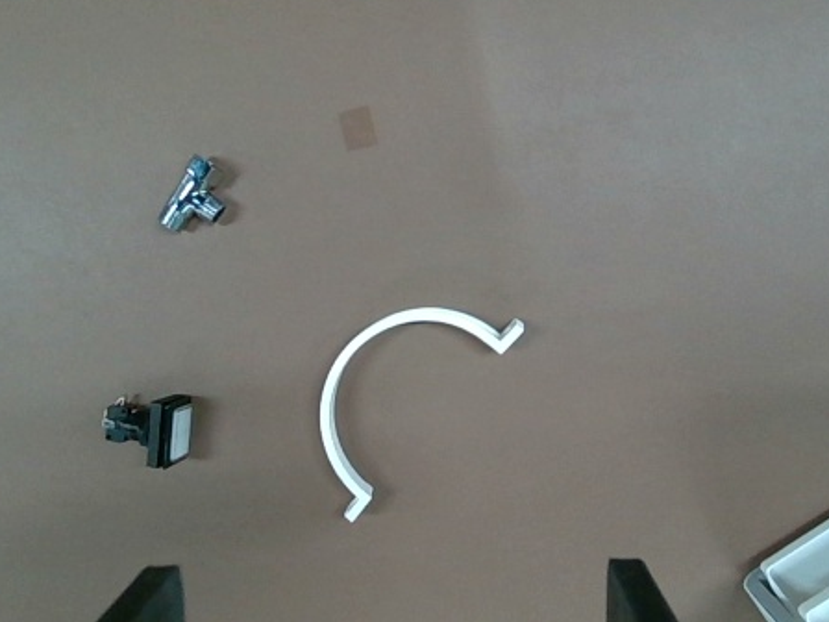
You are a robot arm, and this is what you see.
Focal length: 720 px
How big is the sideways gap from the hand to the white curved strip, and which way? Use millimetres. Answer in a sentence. It comes to 52 mm to the right.
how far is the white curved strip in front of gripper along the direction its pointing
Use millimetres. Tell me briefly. Around 368 mm to go.
